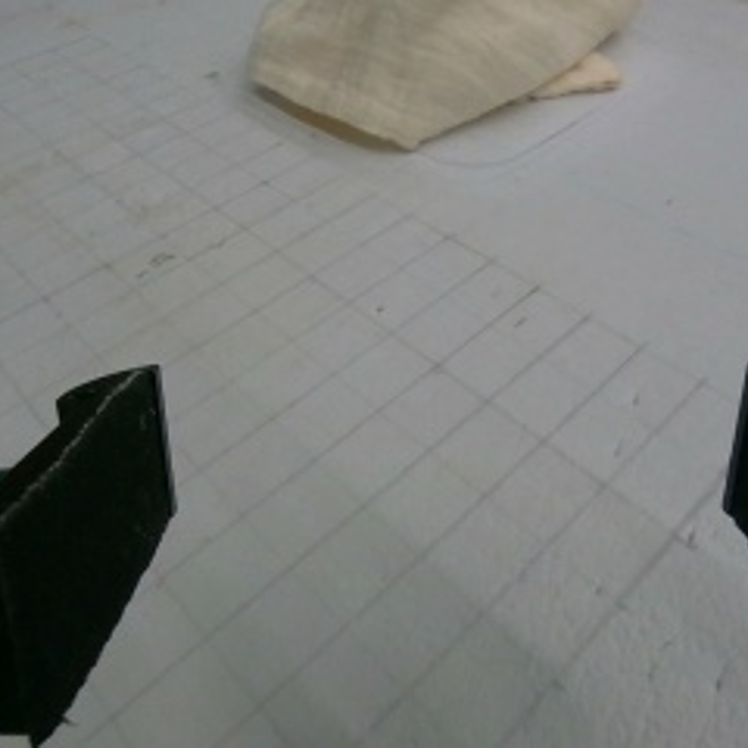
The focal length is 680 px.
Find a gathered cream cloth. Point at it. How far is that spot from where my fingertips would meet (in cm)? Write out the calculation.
Where the fingertips would meet: at (429, 412), depth: about 11.2 cm
Gathered cream cloth: at (403, 67), depth: about 26.8 cm
Ahead = object depth - fingertip depth = 26.8 - 11.2 = 15.6 cm
Right of the fingertips: about 0.2 cm
Down from the fingertips: about -12.8 cm
Straight-line distance = sqrt(ahead^2 + right^2 + down^2) = sqrt(15.6^2 + 0.2^2 + (-12.8)^2) = 20.2 cm
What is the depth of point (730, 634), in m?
0.144
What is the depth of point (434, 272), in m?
0.229
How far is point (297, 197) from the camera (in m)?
0.262
